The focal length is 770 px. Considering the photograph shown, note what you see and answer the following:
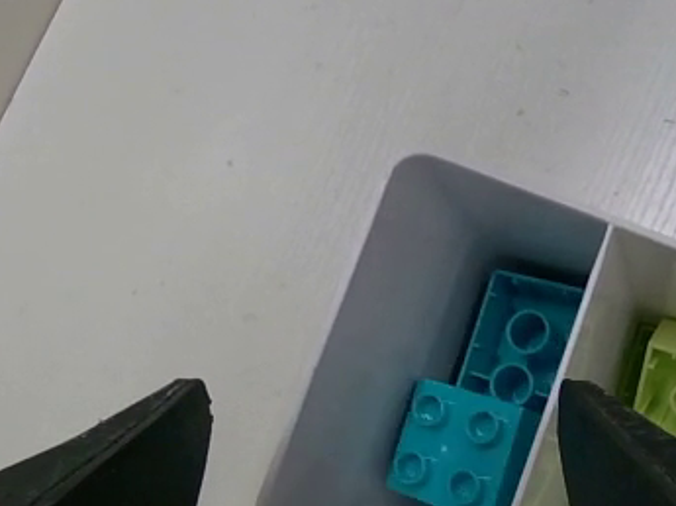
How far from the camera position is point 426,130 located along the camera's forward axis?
0.33 meters

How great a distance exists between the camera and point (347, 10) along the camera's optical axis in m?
0.37

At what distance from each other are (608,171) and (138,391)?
22.6 cm

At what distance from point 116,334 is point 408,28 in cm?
19.6

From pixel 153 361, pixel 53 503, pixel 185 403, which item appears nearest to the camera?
pixel 53 503

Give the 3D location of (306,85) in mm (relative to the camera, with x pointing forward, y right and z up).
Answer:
(368, -14, 78)

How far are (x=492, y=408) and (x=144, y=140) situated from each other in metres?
0.27

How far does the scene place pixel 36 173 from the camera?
0.43 meters

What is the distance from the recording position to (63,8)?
458 millimetres

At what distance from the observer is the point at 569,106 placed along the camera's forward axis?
30.7 cm

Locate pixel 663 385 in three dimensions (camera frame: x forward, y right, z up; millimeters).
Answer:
(217, 96, -39)

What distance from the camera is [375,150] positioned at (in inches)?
13.40

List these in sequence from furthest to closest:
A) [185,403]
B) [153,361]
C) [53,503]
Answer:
[153,361], [185,403], [53,503]

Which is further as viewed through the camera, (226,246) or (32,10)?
(32,10)

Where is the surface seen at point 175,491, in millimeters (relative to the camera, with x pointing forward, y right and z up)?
(132, -28, -41)

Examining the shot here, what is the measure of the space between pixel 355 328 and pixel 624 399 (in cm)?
10.1

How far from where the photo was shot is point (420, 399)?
0.20 m

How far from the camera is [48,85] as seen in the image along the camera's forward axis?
444 mm

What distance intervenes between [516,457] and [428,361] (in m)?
0.04

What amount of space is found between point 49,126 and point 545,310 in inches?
12.43

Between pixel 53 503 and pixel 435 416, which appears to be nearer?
pixel 53 503

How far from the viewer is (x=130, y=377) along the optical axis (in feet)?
1.18
